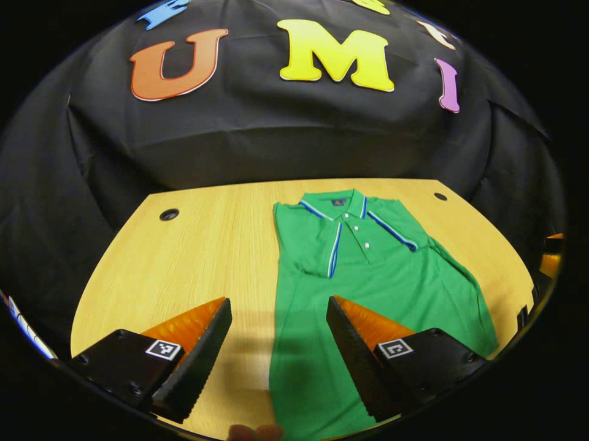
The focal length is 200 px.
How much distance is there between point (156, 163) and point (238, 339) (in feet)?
1.812

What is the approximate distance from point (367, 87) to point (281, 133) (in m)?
0.308

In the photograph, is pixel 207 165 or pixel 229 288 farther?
pixel 207 165

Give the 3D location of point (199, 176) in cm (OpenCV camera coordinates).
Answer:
(-27.7, -14.8, 51.4)

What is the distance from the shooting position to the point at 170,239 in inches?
13.27

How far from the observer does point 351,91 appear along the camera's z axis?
0.420 metres

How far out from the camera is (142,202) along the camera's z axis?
463 mm

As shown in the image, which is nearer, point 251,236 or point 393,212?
point 251,236

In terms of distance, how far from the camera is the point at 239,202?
0.465 metres

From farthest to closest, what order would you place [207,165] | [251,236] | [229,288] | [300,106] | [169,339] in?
1. [207,165]
2. [300,106]
3. [251,236]
4. [229,288]
5. [169,339]

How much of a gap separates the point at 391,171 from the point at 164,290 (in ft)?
2.387

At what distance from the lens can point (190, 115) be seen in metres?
0.395

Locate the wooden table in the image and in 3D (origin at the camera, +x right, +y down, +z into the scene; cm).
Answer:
(185, 263), at (-18.0, 8.1, 28.3)

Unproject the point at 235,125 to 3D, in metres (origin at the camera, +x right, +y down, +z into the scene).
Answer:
(-0.151, -0.288, 0.445)

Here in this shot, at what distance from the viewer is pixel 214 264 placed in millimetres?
286

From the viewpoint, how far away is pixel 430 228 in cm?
37.9

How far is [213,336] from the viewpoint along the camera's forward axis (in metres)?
0.091

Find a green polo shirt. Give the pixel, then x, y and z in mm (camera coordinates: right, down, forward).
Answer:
(381, 288), at (127, 109, 247)

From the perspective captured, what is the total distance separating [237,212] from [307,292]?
0.874ft
